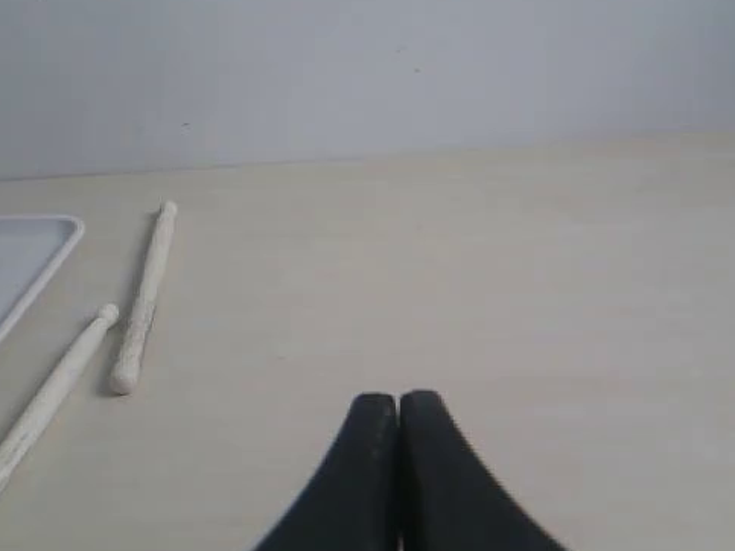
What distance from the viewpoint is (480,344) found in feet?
1.472

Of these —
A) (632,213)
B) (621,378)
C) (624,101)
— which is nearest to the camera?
(621,378)

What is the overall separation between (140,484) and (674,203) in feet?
1.462

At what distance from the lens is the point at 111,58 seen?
635 millimetres

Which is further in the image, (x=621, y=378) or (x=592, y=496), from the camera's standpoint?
(x=621, y=378)

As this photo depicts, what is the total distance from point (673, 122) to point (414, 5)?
273mm

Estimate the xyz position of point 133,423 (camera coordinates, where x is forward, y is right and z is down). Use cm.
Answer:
(40.5, -12.3, 7.8)

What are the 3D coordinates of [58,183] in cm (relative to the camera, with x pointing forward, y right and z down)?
(67.0, -27.2, -8.2)

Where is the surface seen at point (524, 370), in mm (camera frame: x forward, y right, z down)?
(427, 89, 54)

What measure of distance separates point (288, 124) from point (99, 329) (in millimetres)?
280

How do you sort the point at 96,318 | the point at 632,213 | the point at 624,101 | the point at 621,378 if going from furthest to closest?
1. the point at 624,101
2. the point at 632,213
3. the point at 96,318
4. the point at 621,378

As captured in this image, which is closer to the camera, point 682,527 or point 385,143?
point 682,527

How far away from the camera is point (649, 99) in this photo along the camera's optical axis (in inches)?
27.01

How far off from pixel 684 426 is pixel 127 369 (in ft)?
0.988

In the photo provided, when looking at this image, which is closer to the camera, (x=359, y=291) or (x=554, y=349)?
(x=554, y=349)

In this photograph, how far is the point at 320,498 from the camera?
3.41 inches

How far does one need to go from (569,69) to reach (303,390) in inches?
16.20

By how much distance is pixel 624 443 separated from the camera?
0.377 meters

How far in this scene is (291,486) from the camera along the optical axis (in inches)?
14.28

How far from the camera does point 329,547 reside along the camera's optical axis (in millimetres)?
77

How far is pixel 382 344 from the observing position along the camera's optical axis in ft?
1.485

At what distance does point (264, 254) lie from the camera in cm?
54.9

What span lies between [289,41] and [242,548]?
0.438 meters
